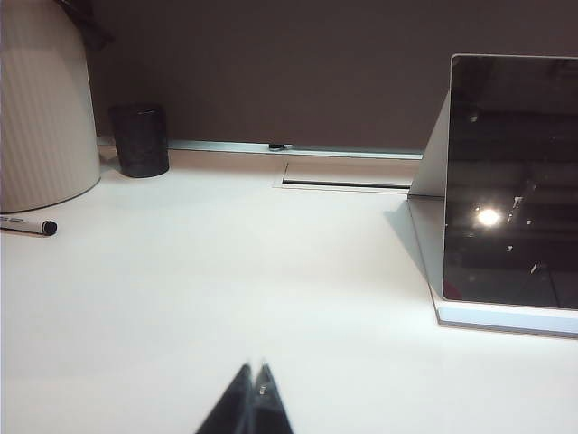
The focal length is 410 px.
Operator: Tell me the distance between the camera and the point at x=125, y=372. Answer in inches. Digits only.
Robot: 11.9
Operator: Depth of the point at x=454, y=42 minus depth of the point at x=286, y=231, in inches? Digits only.
Robot: 5.2
Operator: Next: depth of the point at x=182, y=189 minus depth of the point at x=177, y=274. Answer in inches. Digits only.
Robot: 7.5
Operator: Distance from camera to the point at x=154, y=63: does it exceed 40 in? True or false?
Robot: false
Operator: how far away is the point at x=561, y=151 from the camera in this shot
Answer in inches. Digits only.
Robot: 14.8
Operator: Not the pixel distance, the real one: how far is the point at x=286, y=231 from the point at x=182, y=189, in inches? Digits only.
Robot: 7.8
